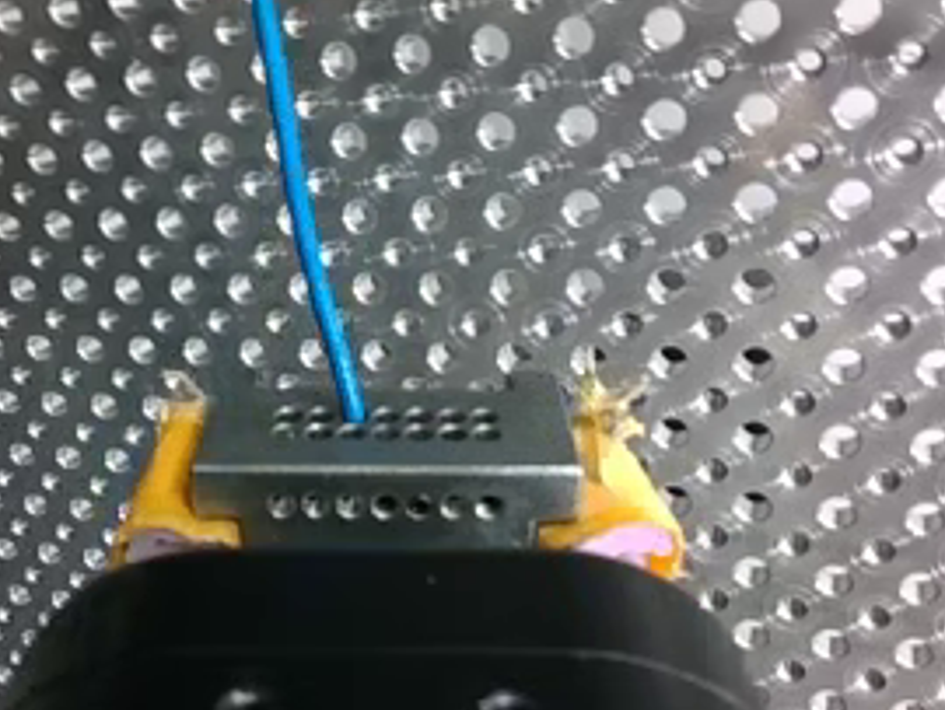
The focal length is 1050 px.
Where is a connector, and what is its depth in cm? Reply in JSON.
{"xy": [379, 484], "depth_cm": 11.5}
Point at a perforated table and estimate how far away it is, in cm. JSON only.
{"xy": [831, 225], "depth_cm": 24.3}
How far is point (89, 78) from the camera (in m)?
0.304
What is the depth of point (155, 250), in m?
0.318
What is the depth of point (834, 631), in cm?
28.6
